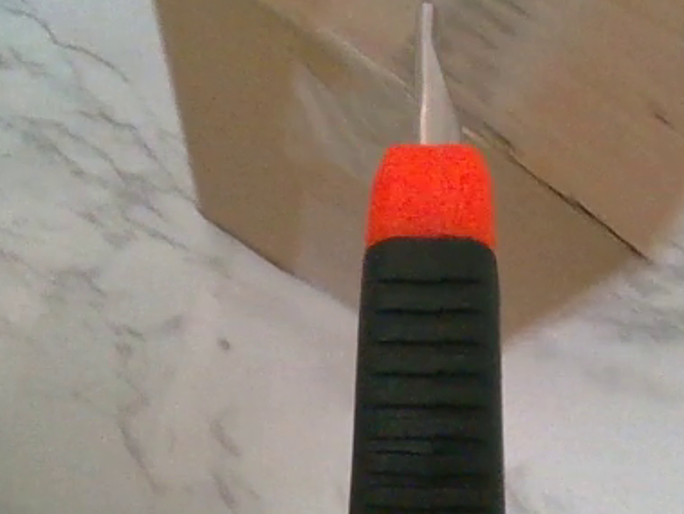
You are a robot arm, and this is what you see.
Between the spot at (322, 487) and the spot at (228, 40), which is at greater depth? Answer in a sentence. Seen from the camera, of the spot at (322, 487) and the spot at (228, 40) the further one is the spot at (322, 487).
Which is closest to the camera between the spot at (621, 383) and the spot at (565, 152)? Answer in a sentence. Comparing how far the spot at (621, 383) and the spot at (565, 152) are from the camera, the nearer is the spot at (565, 152).
Please report the distance between the lens and the spot at (569, 395). Answer in a sentence. From the lens, the spot at (569, 395) is about 30 cm away.
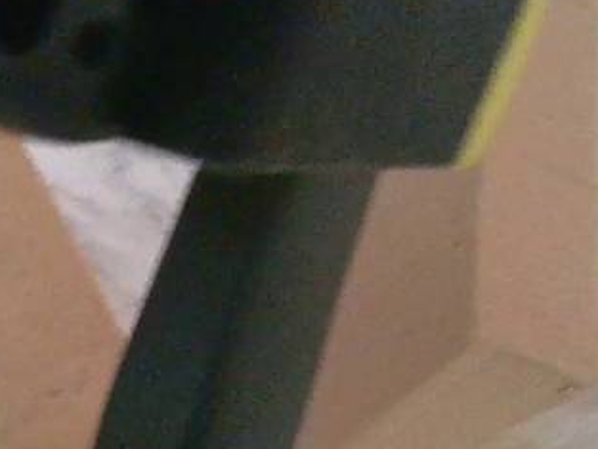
Between the spot at (264, 369) and the spot at (587, 249), which is at greater depth? Answer in a sentence. Seen from the camera, of the spot at (264, 369) and the spot at (587, 249) the further one is the spot at (587, 249).
Which is closest to the camera between the spot at (96, 232) and the spot at (337, 216)? Answer in a sentence. Comparing how far the spot at (96, 232) and the spot at (337, 216) are from the camera, the nearer is the spot at (337, 216).
Please report the distance between the lens and the spot at (170, 214). Answer in a sentence. From the lens, the spot at (170, 214) is about 43 cm away.
